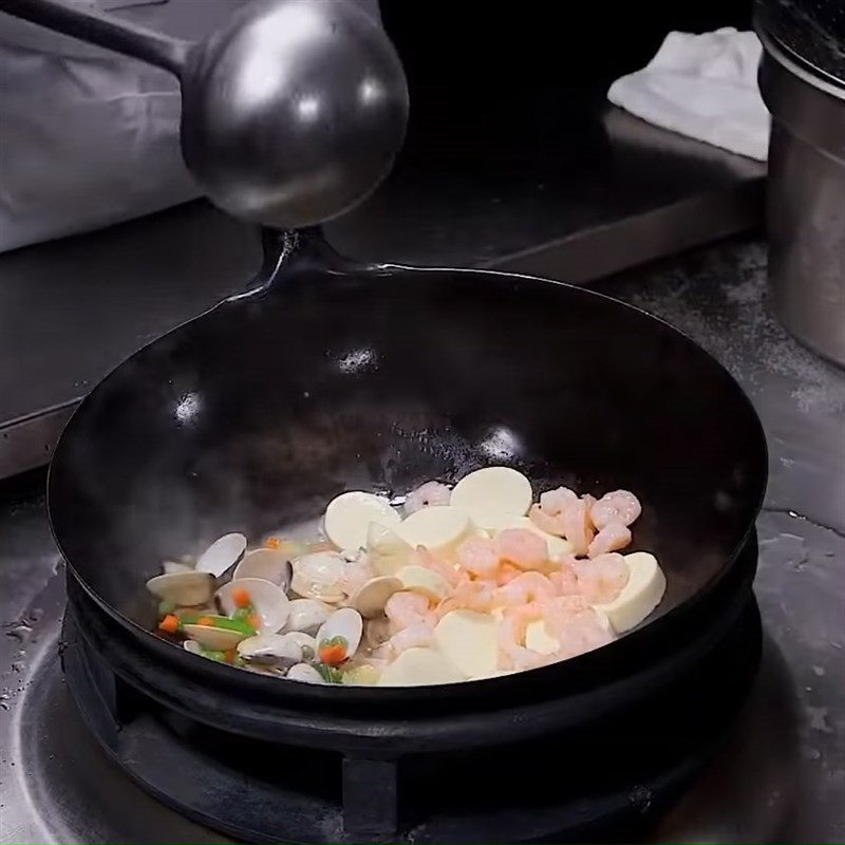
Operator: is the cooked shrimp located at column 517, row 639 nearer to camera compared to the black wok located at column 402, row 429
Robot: yes
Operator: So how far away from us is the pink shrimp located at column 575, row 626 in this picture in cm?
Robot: The pink shrimp located at column 575, row 626 sits about 95.4 cm away.
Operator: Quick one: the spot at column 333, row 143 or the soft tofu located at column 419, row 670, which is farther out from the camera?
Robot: the soft tofu located at column 419, row 670
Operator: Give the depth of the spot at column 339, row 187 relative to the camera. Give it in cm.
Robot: I'd say 81.6 cm.
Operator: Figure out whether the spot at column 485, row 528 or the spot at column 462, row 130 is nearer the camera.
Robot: The spot at column 485, row 528 is closer to the camera.
